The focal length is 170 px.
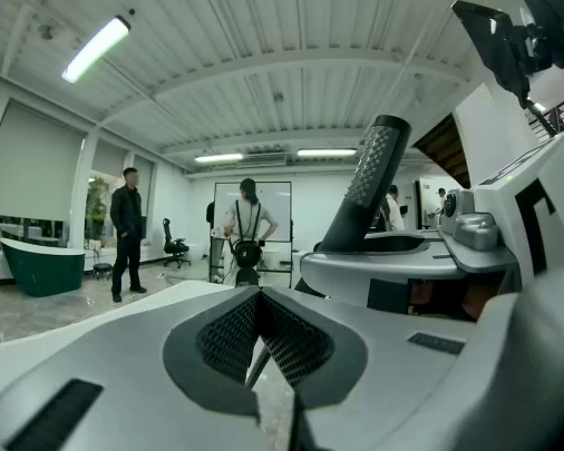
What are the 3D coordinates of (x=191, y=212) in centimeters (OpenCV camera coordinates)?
(-262.5, -34.9, 441.8)

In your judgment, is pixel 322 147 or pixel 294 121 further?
pixel 322 147

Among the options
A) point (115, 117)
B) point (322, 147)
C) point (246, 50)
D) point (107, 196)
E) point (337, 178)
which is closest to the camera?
point (246, 50)

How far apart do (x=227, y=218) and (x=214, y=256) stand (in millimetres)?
945

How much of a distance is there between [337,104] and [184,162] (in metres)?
3.924

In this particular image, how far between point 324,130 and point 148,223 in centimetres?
427.6

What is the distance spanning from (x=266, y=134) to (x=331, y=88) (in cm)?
145.2

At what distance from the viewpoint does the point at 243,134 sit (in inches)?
113.80

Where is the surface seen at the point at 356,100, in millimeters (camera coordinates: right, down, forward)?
(1140, -1762, 1988)

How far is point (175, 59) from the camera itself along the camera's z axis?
1.064 meters

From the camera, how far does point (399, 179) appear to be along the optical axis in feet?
13.518

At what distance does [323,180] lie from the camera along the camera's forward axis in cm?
422.5

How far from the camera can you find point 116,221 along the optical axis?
1459mm

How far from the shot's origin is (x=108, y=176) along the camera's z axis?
2.040m

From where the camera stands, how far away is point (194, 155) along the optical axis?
361.8 cm

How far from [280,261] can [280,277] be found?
0.941 metres

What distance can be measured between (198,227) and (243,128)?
3.030 metres

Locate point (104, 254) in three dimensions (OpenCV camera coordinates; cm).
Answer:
(-306.4, 62.9, 200.4)

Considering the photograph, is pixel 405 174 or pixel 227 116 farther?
pixel 405 174

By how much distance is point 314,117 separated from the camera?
2445 millimetres

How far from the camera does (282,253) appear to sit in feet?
13.952

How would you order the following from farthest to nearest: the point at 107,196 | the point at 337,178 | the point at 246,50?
the point at 337,178 → the point at 107,196 → the point at 246,50

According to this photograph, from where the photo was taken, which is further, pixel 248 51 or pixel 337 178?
pixel 337 178
